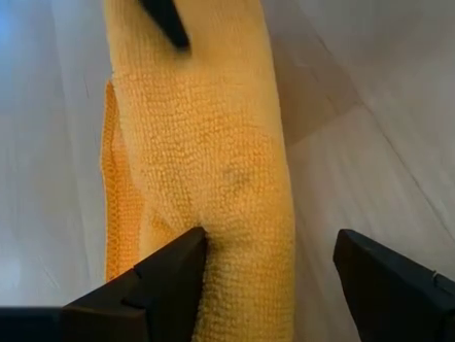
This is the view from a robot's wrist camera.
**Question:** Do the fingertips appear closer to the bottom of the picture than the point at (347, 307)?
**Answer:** no

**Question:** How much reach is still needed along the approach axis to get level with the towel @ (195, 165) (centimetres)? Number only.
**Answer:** 0.7

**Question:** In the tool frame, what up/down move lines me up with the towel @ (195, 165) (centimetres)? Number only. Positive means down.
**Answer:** -2.6

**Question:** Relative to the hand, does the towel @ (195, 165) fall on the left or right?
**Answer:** left

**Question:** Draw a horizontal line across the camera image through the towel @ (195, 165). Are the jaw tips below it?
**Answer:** yes

